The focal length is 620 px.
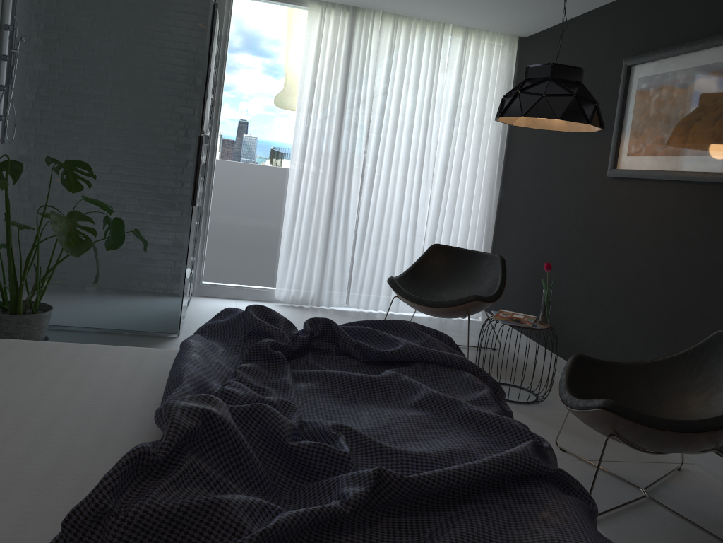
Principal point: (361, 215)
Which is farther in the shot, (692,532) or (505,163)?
(505,163)

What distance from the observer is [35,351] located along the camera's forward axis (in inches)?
82.4

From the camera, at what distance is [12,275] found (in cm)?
301

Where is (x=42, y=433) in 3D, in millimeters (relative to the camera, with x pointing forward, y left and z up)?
(1534, 784, -534)

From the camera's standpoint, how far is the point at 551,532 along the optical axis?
121cm

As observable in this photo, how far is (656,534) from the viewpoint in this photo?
2.27m

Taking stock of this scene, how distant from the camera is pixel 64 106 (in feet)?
12.1

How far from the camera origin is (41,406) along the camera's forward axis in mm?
1684

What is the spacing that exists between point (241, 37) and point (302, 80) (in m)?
0.61

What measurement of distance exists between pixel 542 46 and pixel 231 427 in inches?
176

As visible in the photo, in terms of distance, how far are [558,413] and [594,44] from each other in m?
2.44

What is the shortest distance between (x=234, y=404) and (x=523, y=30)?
4399 millimetres

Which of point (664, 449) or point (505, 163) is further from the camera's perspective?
point (505, 163)

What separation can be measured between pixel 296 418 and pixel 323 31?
3.97m

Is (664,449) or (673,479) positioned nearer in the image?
(664,449)

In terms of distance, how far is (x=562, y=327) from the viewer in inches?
167

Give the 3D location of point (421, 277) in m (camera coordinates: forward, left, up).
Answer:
(4.78, -0.46, -0.47)

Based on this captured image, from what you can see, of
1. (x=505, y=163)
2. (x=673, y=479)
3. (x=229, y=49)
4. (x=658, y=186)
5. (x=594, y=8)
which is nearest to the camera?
(x=673, y=479)

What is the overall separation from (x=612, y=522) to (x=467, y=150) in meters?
3.51

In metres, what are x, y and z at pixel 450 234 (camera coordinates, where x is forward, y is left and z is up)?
(5.38, -0.76, -0.16)

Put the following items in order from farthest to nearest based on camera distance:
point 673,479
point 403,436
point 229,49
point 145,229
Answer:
point 229,49 > point 145,229 > point 673,479 > point 403,436

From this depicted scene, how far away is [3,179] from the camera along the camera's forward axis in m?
3.20

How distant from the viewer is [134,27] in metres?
3.72
